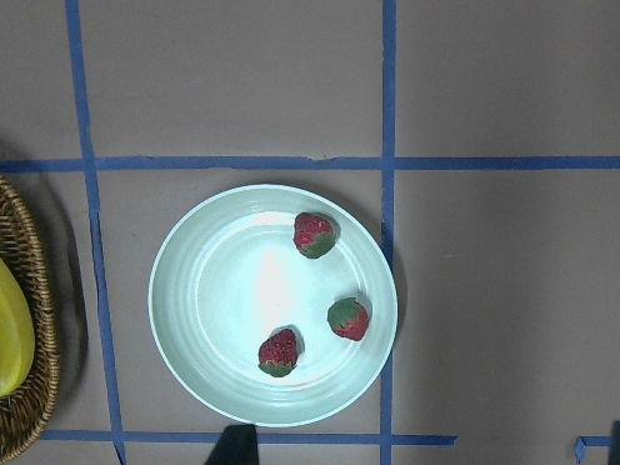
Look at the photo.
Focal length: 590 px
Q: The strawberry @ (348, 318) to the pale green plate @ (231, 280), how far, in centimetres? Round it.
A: 10 centimetres
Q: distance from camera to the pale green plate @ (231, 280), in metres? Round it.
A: 0.47 metres
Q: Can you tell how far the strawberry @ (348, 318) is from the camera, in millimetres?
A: 452 millimetres
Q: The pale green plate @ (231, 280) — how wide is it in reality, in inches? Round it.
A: 8 inches
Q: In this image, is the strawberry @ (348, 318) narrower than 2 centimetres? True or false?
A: false
